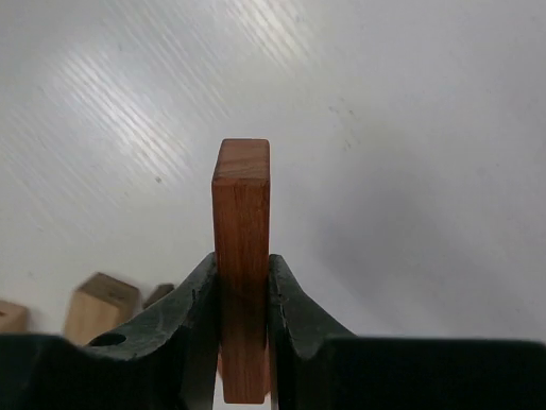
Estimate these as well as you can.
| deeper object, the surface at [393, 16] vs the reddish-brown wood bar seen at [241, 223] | surface at [393, 16] |
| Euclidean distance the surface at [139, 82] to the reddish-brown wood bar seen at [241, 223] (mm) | 158 |
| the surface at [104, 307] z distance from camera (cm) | 24 |
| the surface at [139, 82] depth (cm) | 24 |
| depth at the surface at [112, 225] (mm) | 259 |
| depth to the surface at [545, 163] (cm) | 23 |
